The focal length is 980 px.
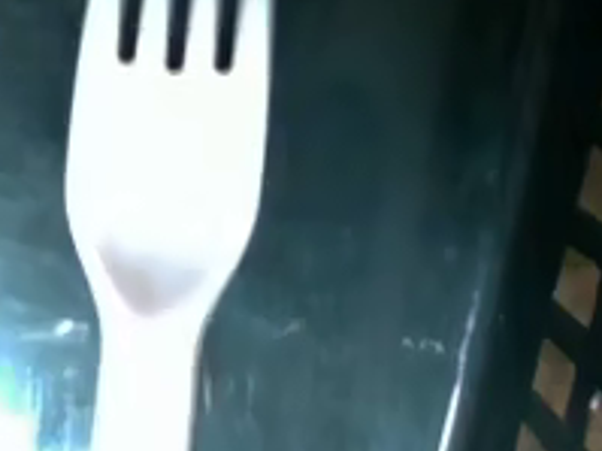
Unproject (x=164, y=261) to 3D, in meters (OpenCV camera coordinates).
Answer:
(-0.017, 0.005, 0.119)

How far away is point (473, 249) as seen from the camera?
0.138 meters

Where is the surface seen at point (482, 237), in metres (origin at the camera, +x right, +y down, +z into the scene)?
(0.024, 0.002, 0.137)

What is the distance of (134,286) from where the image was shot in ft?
0.391

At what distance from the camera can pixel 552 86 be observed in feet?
0.424

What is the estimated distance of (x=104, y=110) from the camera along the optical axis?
11.4cm

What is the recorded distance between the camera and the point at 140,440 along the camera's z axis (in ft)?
0.414

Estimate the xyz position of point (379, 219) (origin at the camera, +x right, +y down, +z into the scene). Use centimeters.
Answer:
(1.0, -0.1, 13.5)

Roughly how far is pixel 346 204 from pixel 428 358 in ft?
0.086

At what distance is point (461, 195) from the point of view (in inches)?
5.32

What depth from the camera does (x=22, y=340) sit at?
13.4 cm

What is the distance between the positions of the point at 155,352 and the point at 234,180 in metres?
0.024

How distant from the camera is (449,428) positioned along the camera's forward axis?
0.144m

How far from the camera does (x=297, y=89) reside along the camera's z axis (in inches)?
5.07

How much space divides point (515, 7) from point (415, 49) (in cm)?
1.3

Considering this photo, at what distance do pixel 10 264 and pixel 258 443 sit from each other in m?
0.044

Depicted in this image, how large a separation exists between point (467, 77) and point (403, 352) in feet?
0.127
